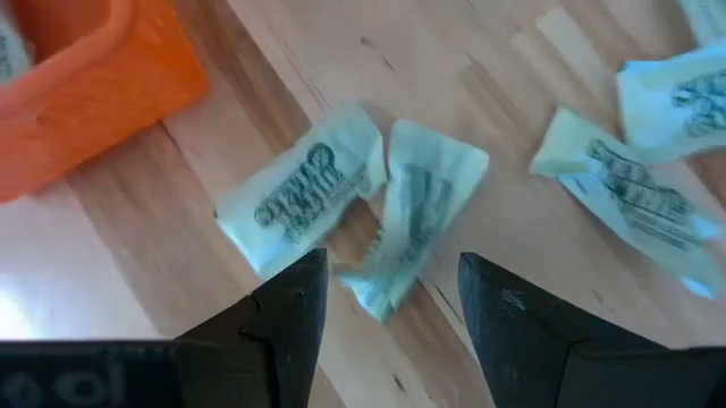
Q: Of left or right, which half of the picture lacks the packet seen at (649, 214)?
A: Left.
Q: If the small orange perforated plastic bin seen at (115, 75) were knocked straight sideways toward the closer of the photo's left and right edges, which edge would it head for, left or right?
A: Left.
